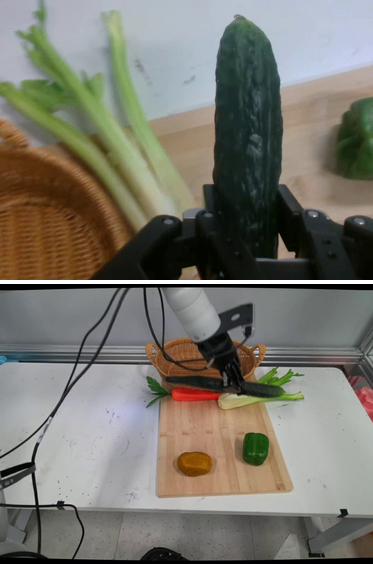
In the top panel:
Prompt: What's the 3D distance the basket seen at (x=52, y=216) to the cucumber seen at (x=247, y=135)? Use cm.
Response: 27.8 centimetres or so.

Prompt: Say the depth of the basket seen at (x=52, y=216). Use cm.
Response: Looks like 36.1 centimetres.

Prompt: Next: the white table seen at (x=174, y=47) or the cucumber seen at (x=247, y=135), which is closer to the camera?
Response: The cucumber is nearer the lens.

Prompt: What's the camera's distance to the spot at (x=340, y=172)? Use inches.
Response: Around 13.0 inches.

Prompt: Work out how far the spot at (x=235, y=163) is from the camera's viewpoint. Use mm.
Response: Somewhere near 150 millimetres.

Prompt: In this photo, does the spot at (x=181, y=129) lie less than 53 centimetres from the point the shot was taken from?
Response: yes

